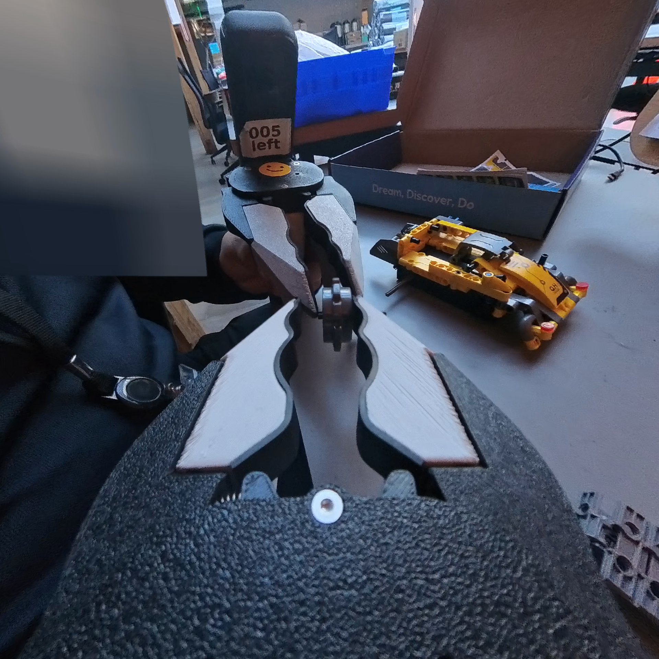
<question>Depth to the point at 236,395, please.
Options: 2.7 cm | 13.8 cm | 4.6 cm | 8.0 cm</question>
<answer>8.0 cm</answer>
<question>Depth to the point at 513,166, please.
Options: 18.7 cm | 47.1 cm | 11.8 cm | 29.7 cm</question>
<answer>47.1 cm</answer>
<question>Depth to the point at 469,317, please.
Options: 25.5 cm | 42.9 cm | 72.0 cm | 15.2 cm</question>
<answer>25.5 cm</answer>
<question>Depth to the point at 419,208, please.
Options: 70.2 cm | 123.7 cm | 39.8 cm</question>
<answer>39.8 cm</answer>
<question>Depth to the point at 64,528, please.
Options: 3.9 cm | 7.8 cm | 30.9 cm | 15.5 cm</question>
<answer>15.5 cm</answer>
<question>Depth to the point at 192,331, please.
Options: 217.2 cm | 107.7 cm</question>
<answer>107.7 cm</answer>
